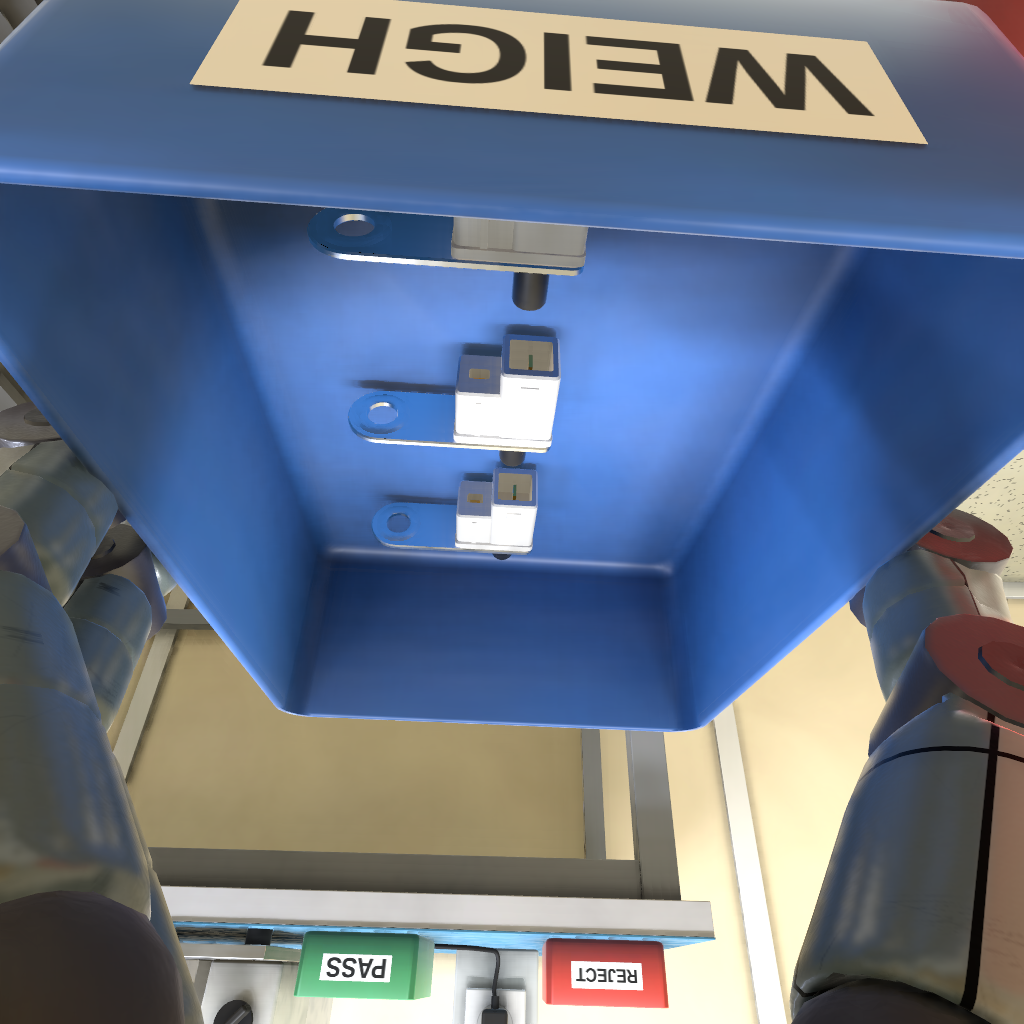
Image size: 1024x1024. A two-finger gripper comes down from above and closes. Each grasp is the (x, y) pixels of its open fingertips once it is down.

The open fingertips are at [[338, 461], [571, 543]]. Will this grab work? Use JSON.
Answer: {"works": false, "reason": "blocked"}

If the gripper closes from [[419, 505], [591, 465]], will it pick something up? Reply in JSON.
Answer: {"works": false, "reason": "finger_hits_object"}

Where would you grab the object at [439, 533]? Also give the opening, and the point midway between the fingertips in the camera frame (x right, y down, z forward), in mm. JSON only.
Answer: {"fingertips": [[405, 475], [592, 496]], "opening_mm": 50, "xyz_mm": [-3, -7, 173]}

